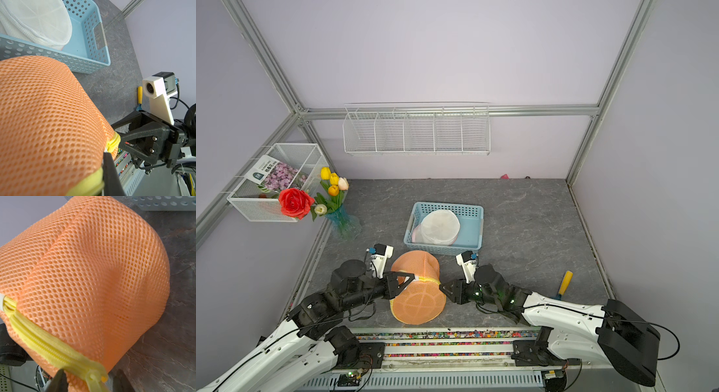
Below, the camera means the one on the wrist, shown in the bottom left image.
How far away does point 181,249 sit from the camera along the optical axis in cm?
20.7

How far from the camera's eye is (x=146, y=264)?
0.445 feet

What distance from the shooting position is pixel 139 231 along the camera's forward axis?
0.428ft

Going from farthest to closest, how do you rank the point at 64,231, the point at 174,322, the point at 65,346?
the point at 174,322 > the point at 64,231 > the point at 65,346

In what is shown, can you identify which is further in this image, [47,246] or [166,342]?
[166,342]

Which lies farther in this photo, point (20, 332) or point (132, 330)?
point (132, 330)

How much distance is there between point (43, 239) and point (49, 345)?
75mm

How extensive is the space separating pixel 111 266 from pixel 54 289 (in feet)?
0.17

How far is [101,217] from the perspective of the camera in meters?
0.12

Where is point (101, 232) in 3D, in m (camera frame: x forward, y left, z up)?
(0.124, -0.003, 0.048)

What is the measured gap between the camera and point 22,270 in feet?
0.35

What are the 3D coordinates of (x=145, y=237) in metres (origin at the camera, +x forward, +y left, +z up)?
(0.132, -0.040, 0.046)

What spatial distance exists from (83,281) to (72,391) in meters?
0.07

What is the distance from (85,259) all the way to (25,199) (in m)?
0.55

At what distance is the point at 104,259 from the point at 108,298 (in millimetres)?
30

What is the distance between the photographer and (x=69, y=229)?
0.12m

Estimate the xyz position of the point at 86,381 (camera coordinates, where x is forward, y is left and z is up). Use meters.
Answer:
(0.095, 0.008, -0.052)

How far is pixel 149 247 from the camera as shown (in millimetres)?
134

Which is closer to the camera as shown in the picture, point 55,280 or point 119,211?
point 55,280

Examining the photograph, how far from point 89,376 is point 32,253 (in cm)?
9.2

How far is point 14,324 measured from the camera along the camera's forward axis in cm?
9.5

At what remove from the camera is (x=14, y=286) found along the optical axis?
4.03 inches

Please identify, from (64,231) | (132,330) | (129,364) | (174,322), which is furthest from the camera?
(129,364)
